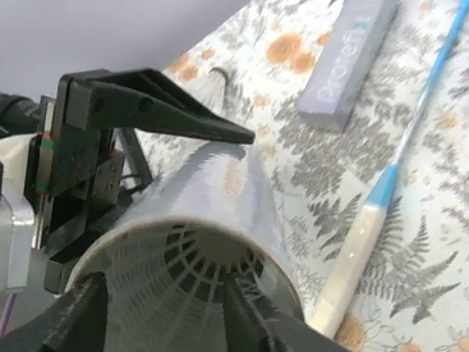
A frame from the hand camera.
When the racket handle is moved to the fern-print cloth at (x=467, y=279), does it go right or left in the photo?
Right

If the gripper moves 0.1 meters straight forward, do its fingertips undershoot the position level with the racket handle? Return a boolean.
True

